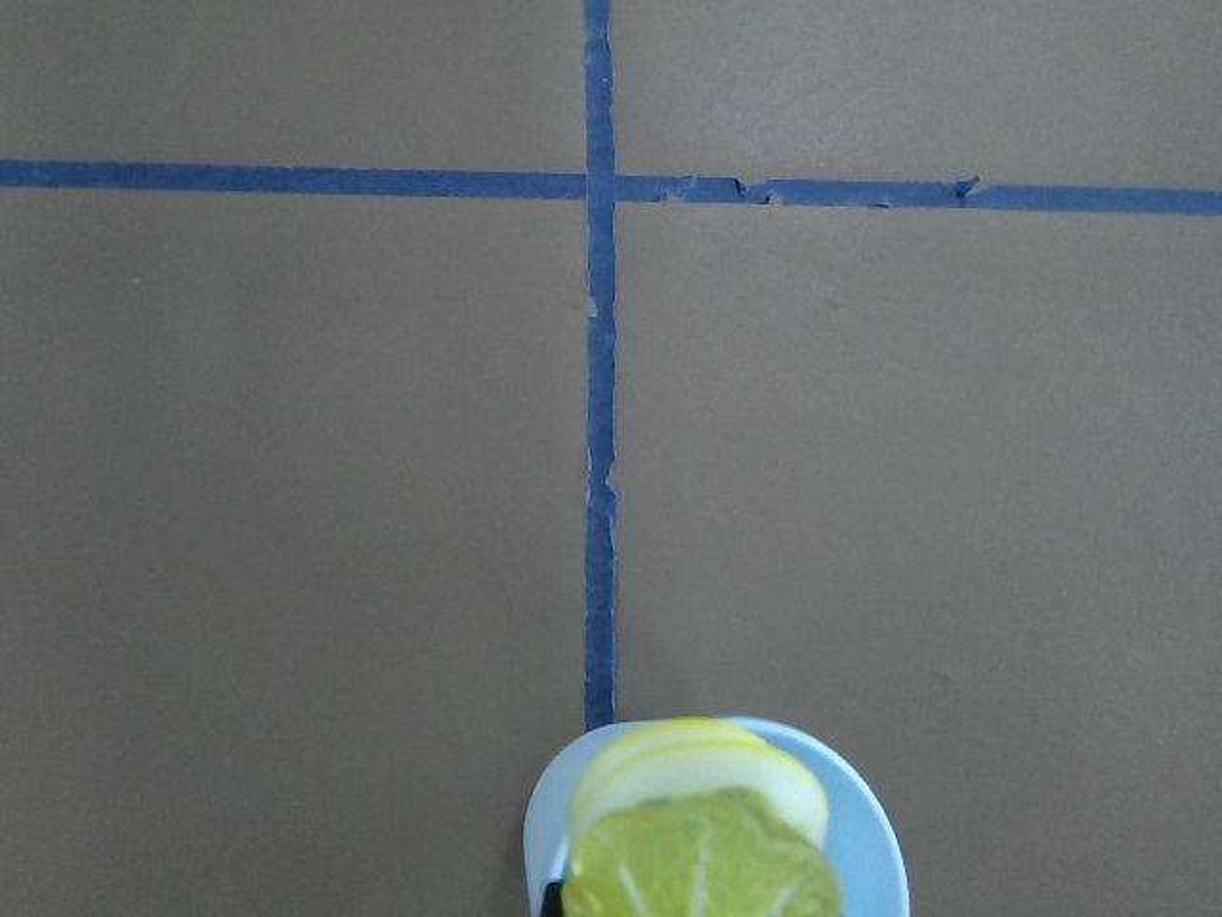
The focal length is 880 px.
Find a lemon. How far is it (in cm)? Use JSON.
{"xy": [711, 854], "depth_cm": 17.4}
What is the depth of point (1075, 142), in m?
0.320
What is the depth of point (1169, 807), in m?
0.269
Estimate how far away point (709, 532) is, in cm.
27.9
